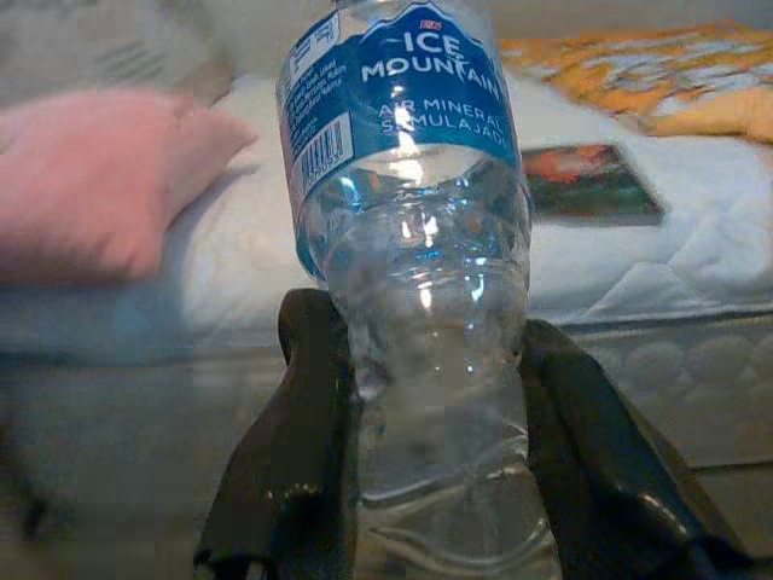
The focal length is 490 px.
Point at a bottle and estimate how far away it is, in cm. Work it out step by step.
Location: (408, 196)
Endpoints: (337, 306), (527, 278)
Size in the image = sqrt((527 - 337)^2 + (306 - 278)^2) = 192 px
True size: about 3.7 cm
Distance = focal length * true size / size in the image = 490 * 3.7 / 192 = 9.4 cm
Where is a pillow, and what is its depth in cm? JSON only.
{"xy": [100, 166], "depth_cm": 46.9}
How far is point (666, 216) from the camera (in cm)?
53.5
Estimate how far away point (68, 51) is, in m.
0.829
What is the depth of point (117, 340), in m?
0.483
